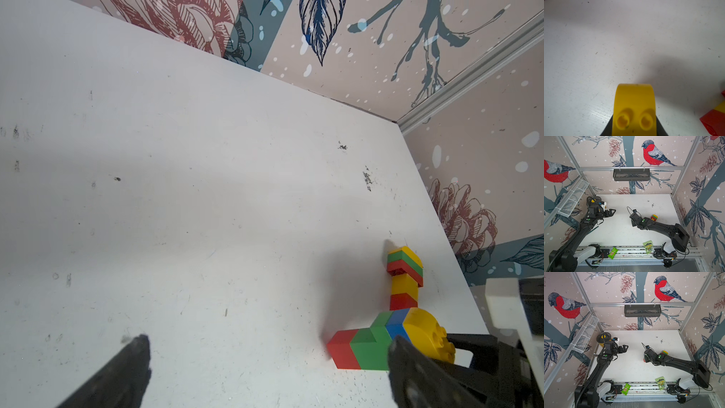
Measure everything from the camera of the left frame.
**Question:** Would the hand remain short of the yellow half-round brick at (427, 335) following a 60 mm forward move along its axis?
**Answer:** yes

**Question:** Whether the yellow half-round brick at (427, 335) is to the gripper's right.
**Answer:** yes

